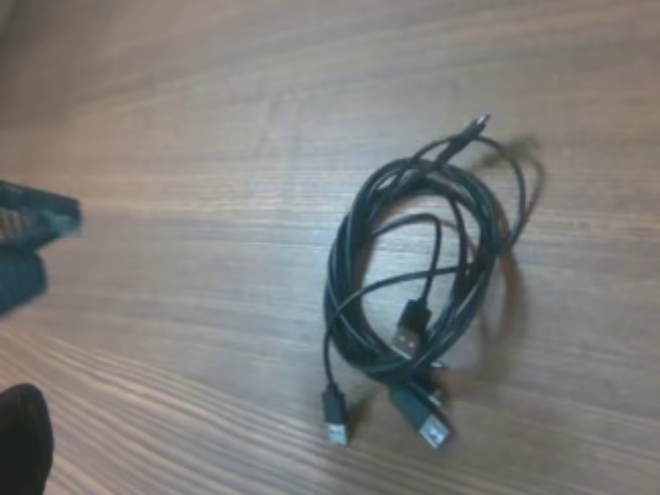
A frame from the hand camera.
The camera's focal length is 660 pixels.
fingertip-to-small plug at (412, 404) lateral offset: Right 0.8 inches.
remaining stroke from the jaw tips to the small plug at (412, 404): 7.8 inches.
